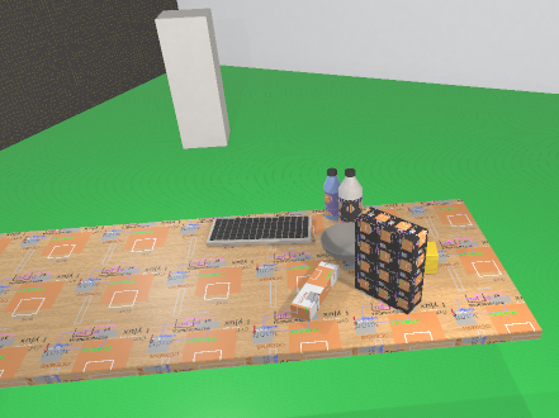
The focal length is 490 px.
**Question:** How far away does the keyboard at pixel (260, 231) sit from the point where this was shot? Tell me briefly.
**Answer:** Depth: 1.45 m.

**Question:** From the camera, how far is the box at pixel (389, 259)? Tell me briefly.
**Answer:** Approximately 1.08 m.

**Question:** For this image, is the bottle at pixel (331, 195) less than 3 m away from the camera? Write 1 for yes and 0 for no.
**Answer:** 1

